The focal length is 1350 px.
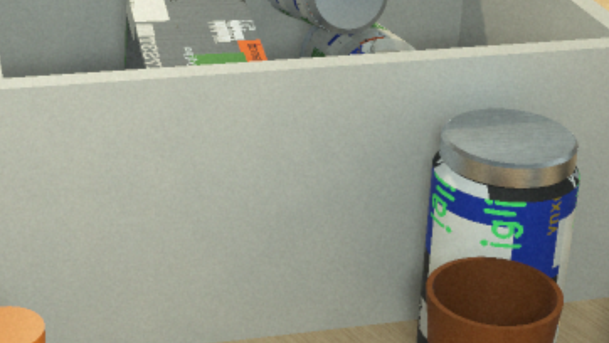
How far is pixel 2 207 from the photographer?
0.715 m

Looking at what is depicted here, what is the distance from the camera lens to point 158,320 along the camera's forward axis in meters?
0.773

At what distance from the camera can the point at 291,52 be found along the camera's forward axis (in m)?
0.994

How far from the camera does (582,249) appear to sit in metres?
0.832

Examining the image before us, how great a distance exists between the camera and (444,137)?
28.58 inches

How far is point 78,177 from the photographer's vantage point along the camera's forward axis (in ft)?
2.358

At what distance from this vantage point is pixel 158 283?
2.500 ft

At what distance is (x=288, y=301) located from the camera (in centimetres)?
79.1

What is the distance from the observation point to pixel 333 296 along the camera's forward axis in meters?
0.798
